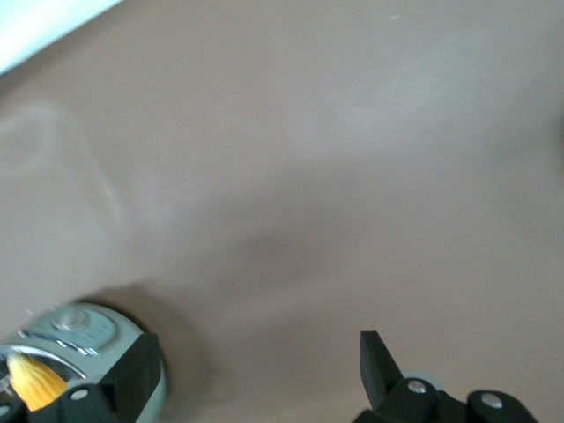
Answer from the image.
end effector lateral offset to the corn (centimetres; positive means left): 31
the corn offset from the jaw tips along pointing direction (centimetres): 26
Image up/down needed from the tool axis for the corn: down
